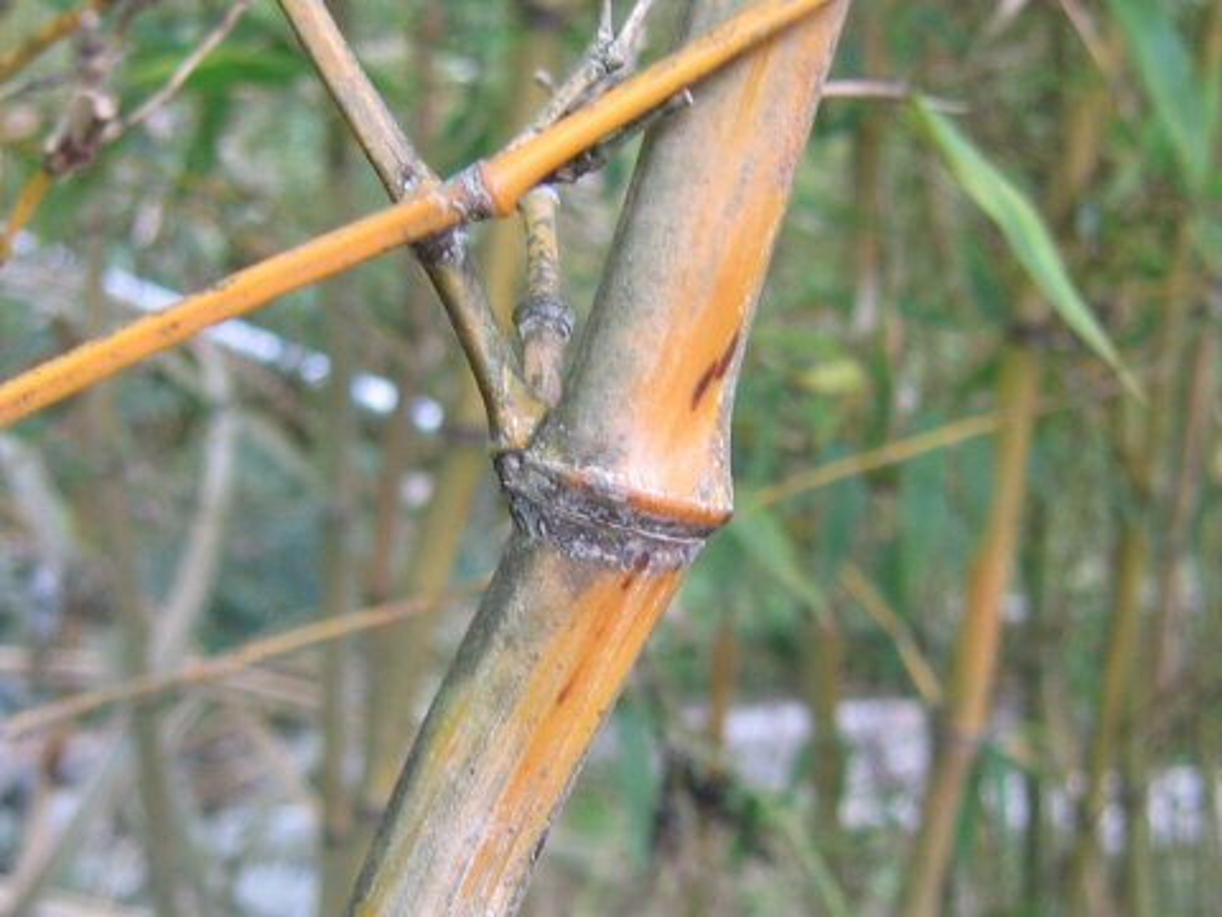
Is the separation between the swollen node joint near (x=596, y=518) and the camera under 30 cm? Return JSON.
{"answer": false}
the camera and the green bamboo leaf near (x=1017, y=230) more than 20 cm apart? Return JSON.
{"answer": true}
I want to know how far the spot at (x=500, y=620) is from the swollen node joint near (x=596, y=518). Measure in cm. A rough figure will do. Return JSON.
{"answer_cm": 2}
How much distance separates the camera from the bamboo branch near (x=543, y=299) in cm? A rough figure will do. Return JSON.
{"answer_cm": 39}
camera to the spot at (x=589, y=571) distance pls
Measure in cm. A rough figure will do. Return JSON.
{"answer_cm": 39}
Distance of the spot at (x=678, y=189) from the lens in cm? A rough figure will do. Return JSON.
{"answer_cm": 39}
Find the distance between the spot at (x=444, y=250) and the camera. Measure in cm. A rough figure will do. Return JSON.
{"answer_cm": 37}
